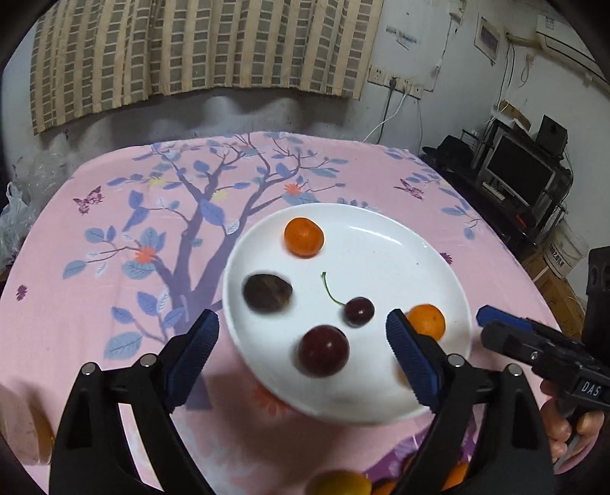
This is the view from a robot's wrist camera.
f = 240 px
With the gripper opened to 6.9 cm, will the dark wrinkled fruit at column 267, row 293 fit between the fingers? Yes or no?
yes
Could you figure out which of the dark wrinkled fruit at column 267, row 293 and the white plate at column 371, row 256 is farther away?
the white plate
